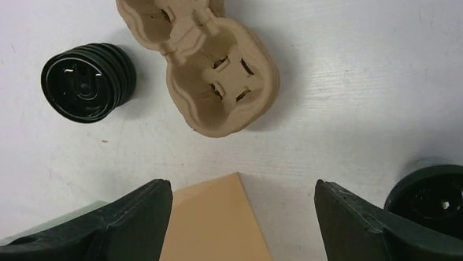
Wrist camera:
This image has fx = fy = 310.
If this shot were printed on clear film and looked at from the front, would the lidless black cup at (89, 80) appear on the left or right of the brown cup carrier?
left
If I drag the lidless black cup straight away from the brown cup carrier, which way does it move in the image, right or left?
left
